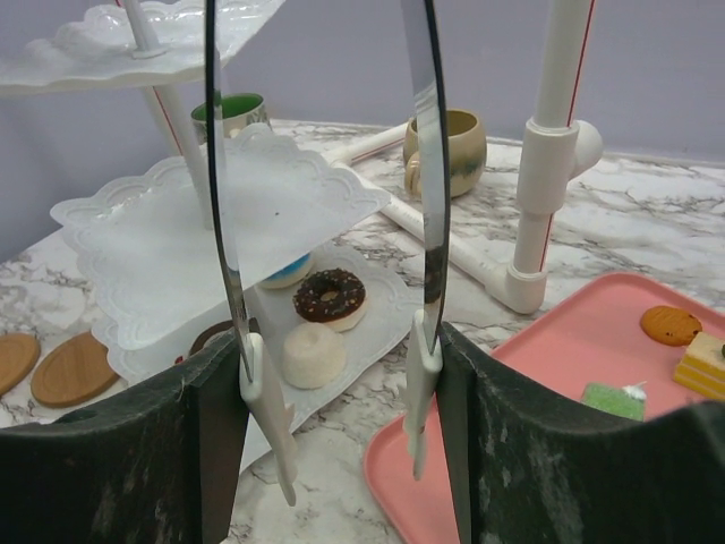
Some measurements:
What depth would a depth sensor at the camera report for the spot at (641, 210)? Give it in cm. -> 49.3
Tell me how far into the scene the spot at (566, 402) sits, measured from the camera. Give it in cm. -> 8.0
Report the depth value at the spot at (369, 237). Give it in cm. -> 52.2
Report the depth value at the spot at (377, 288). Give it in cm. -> 45.2
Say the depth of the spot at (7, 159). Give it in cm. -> 60.4
